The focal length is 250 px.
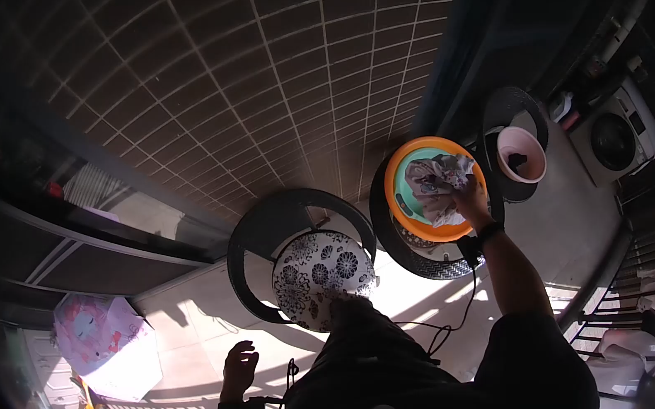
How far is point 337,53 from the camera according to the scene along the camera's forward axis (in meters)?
0.408

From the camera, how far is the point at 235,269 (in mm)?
811

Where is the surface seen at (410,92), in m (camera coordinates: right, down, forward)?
(0.233, -0.311, 0.631)

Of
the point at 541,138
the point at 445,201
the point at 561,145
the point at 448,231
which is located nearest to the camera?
the point at 445,201

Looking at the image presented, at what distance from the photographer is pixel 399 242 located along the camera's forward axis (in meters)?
0.841

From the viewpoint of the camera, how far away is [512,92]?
0.952m

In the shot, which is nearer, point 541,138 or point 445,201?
point 445,201

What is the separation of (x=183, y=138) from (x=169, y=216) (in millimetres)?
1258

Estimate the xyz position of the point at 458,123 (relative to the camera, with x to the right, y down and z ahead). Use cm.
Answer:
(58.8, -35.5, 99.2)

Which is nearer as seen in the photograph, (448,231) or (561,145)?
(448,231)

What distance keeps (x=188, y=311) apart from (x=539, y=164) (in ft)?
7.204

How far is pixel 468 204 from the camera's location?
0.495 meters

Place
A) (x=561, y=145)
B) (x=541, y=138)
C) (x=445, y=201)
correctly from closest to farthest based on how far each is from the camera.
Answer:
(x=445, y=201)
(x=541, y=138)
(x=561, y=145)

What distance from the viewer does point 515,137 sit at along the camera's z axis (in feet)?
3.170

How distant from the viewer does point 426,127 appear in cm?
103.5

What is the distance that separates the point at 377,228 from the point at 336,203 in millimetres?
174

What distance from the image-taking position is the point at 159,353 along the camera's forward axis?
4.052 feet

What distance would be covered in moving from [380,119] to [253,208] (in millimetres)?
486

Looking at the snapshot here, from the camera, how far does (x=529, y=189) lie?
42.39 inches

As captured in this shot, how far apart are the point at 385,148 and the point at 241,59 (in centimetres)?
69.7

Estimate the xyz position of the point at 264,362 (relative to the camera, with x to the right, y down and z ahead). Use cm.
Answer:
(-35.4, 88.5, 117.9)

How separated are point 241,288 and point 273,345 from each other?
623 millimetres
